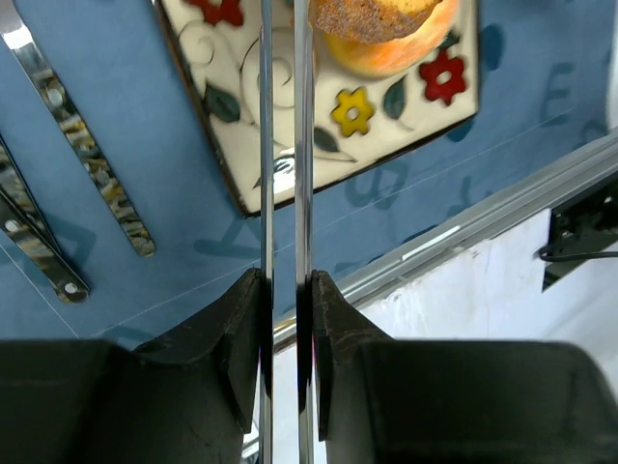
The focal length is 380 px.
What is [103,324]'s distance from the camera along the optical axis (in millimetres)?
253

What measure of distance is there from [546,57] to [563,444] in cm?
40.7

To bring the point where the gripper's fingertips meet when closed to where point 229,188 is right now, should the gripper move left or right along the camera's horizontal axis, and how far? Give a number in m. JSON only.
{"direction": "left", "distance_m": 0.040}

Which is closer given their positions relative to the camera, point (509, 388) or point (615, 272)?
point (509, 388)

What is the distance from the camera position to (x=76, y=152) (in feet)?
0.67

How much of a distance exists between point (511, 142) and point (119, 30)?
1.093 feet

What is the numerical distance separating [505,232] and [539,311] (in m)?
0.17

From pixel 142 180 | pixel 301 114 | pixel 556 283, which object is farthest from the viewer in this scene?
pixel 556 283

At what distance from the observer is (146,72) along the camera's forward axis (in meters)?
0.21

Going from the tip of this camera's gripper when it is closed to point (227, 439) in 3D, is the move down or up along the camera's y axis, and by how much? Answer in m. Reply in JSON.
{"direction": "down", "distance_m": 0.027}

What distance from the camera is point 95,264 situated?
0.24 meters

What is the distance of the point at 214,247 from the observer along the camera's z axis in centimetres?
26.6

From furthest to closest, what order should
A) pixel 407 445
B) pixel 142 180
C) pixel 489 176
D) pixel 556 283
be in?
pixel 556 283 → pixel 489 176 → pixel 142 180 → pixel 407 445

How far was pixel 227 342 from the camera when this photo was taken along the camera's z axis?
0.268 feet

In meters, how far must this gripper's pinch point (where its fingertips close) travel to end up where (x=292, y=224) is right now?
0.14

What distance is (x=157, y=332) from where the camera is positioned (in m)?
0.27

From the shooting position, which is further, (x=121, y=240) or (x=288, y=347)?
(x=288, y=347)

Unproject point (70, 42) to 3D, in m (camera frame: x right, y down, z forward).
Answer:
(-0.119, -0.099, 0.193)

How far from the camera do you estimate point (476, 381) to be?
0.104 ft

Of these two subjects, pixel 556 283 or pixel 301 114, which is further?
pixel 556 283

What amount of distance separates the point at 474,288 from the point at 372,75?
27.1 cm

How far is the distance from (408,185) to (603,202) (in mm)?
305

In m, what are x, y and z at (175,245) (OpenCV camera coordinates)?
(-0.085, 0.006, 0.254)

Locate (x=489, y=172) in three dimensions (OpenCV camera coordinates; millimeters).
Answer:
(177, -59, 356)

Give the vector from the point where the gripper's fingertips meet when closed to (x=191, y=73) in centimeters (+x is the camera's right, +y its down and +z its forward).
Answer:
(-5.5, -10.5, 5.7)

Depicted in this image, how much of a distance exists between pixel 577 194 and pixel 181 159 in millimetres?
435

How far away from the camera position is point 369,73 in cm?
23.9
